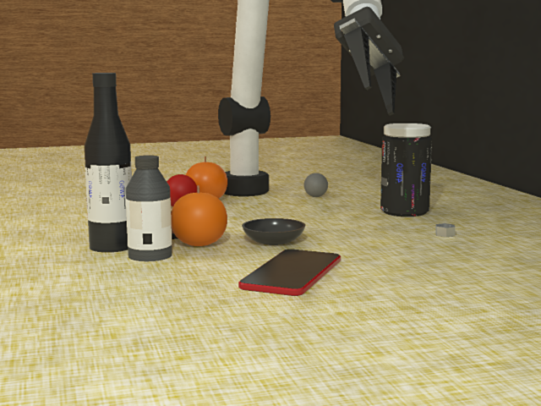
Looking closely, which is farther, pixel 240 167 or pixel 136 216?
pixel 240 167

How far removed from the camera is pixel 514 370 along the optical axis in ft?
2.21

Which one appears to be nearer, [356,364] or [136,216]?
[356,364]

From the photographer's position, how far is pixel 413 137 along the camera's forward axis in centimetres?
122.5

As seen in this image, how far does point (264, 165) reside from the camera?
1.77 metres

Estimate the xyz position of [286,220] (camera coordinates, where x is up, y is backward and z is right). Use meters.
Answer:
(-0.024, -1.132, 0.023)

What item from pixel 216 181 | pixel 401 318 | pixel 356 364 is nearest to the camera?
pixel 356 364

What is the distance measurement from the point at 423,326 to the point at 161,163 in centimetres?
111.7

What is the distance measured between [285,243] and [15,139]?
9.817 feet

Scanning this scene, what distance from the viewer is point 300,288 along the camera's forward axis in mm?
870

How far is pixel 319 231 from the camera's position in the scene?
116.0 cm

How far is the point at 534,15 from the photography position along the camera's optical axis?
1387mm

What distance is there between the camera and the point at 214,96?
3890 millimetres

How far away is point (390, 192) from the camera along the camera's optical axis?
1249 millimetres

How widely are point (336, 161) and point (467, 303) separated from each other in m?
0.99

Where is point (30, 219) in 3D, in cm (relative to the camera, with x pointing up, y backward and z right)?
(-2.6, -124.5, -37.3)

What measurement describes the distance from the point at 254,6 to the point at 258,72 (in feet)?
0.37
